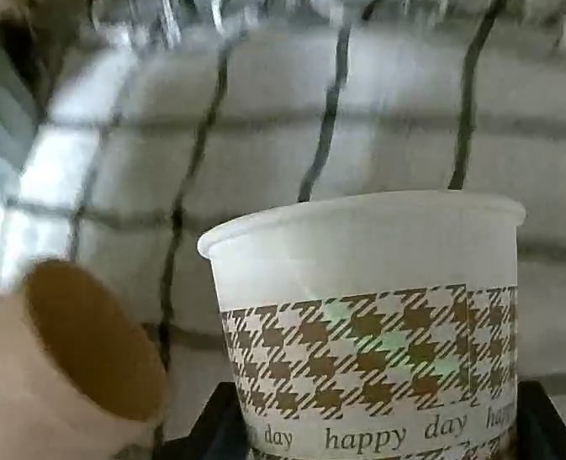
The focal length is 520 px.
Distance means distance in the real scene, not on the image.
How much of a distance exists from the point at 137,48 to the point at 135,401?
0.207 metres

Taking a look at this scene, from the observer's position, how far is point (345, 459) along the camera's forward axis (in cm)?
7.8

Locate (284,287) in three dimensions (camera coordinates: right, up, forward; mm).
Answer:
(0, -9, 82)

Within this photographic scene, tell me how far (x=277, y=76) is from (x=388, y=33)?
0.058m

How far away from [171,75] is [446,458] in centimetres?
24.3

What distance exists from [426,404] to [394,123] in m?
0.161

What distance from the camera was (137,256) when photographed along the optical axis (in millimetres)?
229

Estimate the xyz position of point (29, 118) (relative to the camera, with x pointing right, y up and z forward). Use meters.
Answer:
(-0.150, 0.065, 0.273)

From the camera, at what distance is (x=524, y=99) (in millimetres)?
201

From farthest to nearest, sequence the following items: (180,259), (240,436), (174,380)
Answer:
(180,259)
(174,380)
(240,436)

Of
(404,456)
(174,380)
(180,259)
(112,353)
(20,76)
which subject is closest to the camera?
(404,456)

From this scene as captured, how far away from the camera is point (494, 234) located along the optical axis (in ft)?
0.271

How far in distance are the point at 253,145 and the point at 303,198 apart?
1.50 inches

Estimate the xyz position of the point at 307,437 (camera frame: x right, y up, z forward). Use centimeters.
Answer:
(0.3, -3.5, 8.2)

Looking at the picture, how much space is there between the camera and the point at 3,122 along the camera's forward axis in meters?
0.251

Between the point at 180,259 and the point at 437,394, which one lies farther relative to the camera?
the point at 180,259

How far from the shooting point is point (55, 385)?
142mm

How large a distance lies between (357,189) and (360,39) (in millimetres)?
81

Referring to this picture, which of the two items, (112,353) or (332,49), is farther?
(332,49)

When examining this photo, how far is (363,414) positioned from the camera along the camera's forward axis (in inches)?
3.02

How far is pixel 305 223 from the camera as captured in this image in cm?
8.0

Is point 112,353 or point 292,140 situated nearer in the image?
point 112,353

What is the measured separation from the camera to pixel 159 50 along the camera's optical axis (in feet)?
0.916
